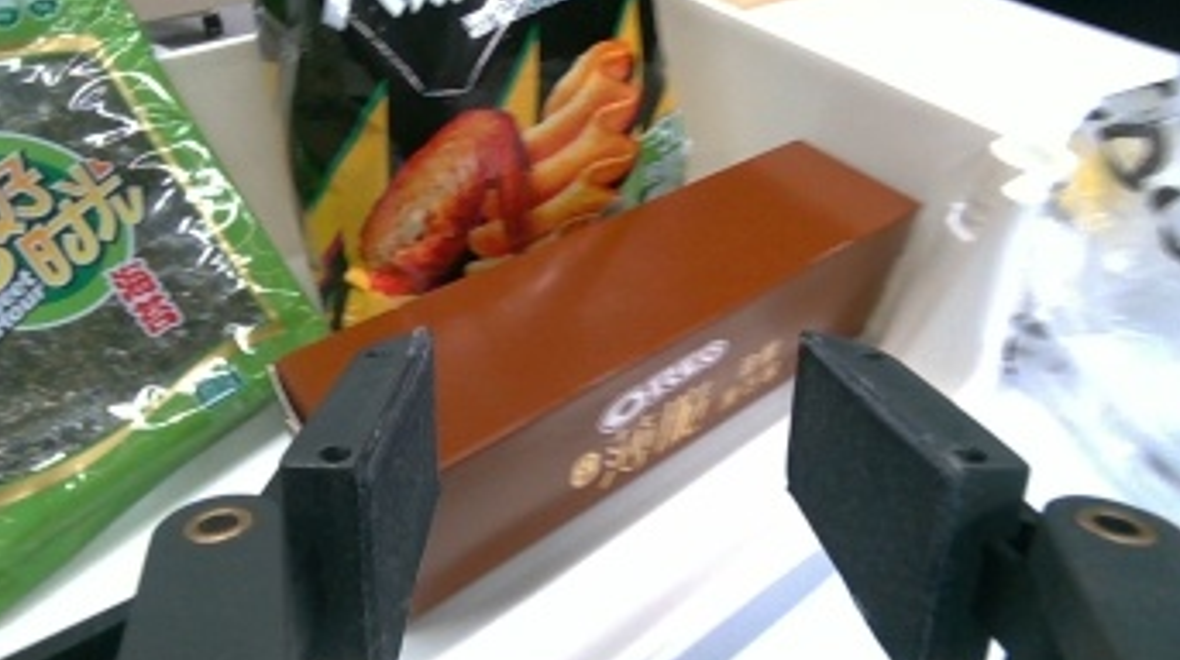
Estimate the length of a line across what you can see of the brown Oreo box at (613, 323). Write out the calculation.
Actual size: about 6.8 cm
Edges: (560, 238), (688, 442)
Size in the image = sqrt((688 - 560)^2 + (442 - 238)^2) = 241 px
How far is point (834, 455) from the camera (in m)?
0.09
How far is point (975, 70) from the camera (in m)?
0.43
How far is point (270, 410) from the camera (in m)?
0.22
